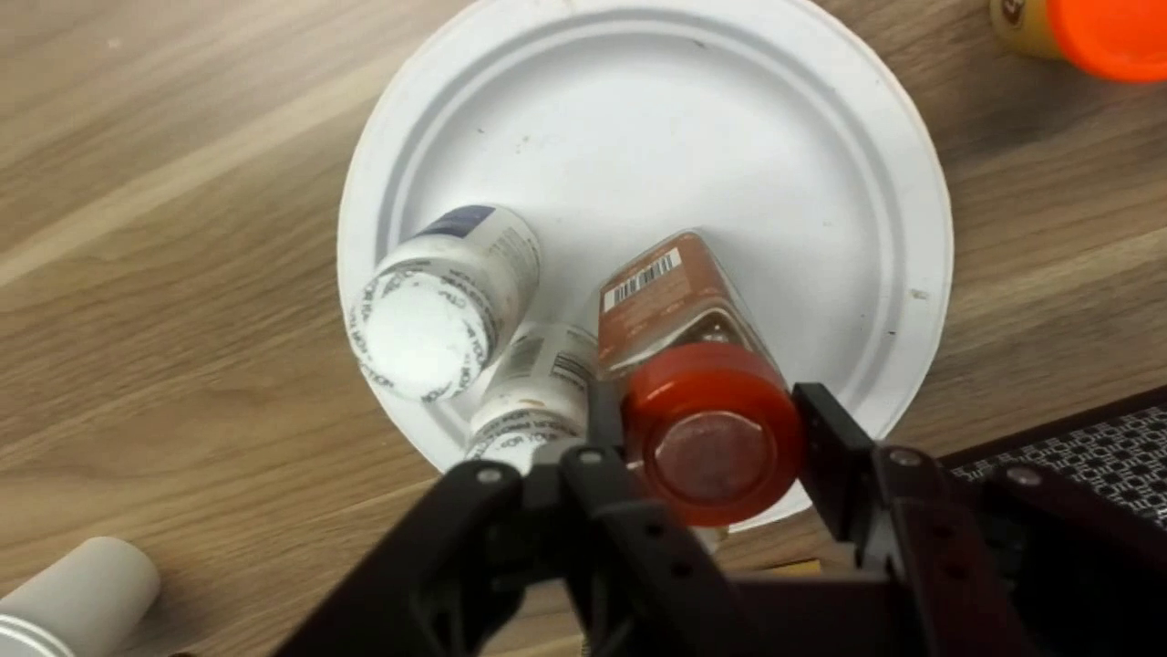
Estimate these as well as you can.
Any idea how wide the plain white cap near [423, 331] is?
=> 34 millimeters.
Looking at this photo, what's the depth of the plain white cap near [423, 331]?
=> 183 millimeters.
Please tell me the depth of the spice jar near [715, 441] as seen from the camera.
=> 148 millimeters.
